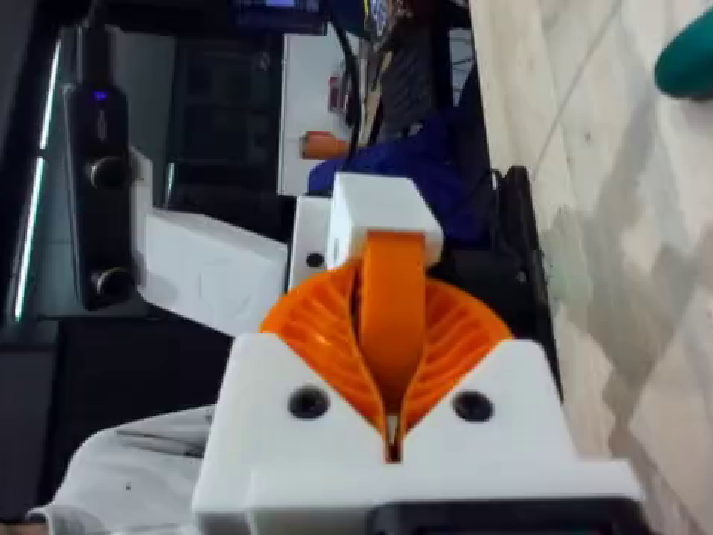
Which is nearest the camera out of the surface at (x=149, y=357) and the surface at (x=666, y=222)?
surface at (x=666, y=222)
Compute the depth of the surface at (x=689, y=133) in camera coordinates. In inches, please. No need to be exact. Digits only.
11
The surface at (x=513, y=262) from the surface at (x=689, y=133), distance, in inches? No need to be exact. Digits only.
7
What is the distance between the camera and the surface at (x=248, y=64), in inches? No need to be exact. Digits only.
129
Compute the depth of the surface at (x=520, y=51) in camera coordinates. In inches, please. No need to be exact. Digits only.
19
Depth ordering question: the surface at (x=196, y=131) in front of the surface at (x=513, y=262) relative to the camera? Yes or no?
No
